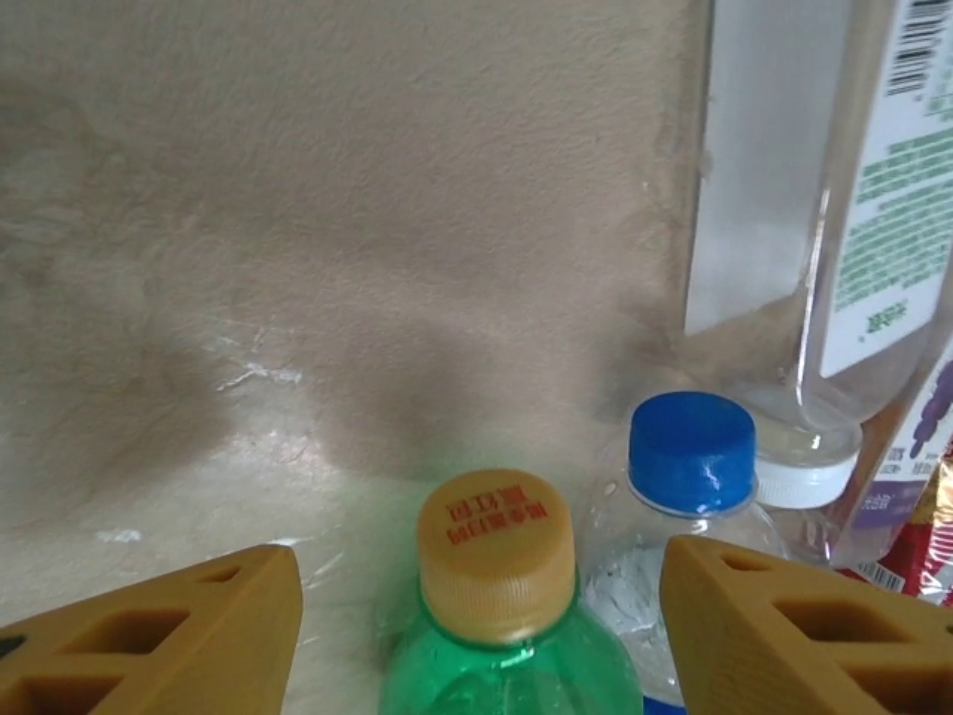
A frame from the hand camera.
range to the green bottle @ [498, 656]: 10.8 centimeters.
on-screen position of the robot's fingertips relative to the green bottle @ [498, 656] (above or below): Above.
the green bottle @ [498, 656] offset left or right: Right: 0.4 centimeters.
